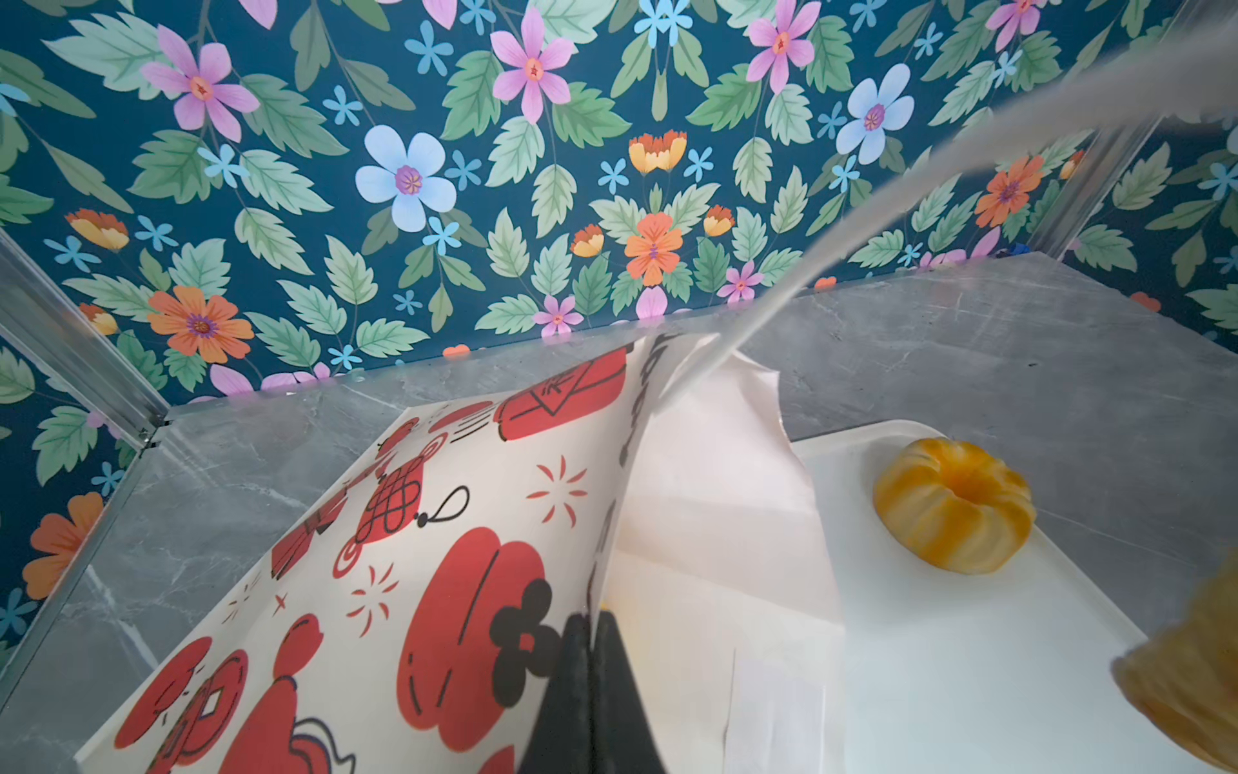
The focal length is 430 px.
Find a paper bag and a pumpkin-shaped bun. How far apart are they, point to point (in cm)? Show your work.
Paper bag: pixel (376, 651), depth ≈ 12.4 cm
Pumpkin-shaped bun: pixel (952, 504), depth ≈ 29.5 cm
Gap in the image plane ≈ 30.7 cm
Depth gap = 29.5 - 12.4 = 17.1 cm
Total distance = sqrt(gap in the image plane^2 + depth gap^2) = sqrt(30.7^2 + 17.1^2) = 35.1 cm
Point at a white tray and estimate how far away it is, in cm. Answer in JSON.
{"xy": [982, 689], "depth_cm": 26.2}
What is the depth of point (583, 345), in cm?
51.0
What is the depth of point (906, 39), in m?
0.432
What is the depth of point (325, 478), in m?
0.397
